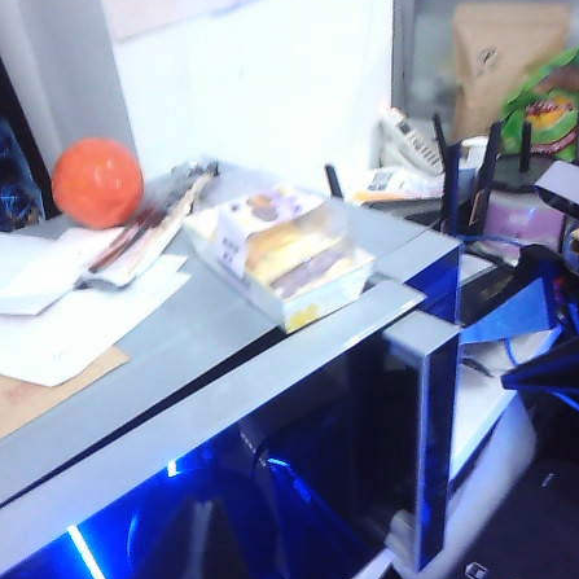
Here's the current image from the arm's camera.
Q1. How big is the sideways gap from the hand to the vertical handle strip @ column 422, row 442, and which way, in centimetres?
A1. Right by 12 centimetres

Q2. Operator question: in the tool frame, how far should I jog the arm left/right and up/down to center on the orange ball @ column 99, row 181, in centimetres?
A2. Left by 13 centimetres / down by 9 centimetres

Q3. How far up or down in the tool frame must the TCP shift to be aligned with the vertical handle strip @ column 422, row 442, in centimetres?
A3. Down by 22 centimetres

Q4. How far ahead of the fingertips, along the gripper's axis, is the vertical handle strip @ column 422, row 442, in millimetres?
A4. Roughly 232 millimetres

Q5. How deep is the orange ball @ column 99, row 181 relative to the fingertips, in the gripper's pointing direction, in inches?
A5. Roughly 16 inches

